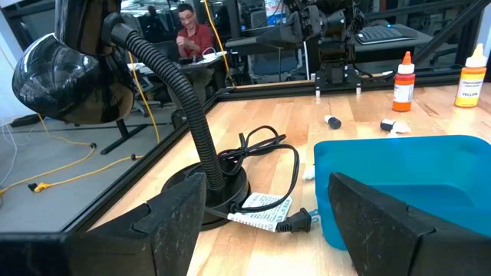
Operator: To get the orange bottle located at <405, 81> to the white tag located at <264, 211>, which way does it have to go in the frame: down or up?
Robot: down
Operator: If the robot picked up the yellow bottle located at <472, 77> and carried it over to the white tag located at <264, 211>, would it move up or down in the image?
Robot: down
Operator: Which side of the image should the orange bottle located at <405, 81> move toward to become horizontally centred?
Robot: left
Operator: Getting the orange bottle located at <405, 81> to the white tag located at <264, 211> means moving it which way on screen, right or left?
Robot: left
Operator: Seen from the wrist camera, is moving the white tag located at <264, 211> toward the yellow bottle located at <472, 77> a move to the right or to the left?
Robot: right
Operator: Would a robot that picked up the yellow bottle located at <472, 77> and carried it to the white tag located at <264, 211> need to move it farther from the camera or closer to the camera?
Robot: closer
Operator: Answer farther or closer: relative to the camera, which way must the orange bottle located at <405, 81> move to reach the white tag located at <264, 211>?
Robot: closer
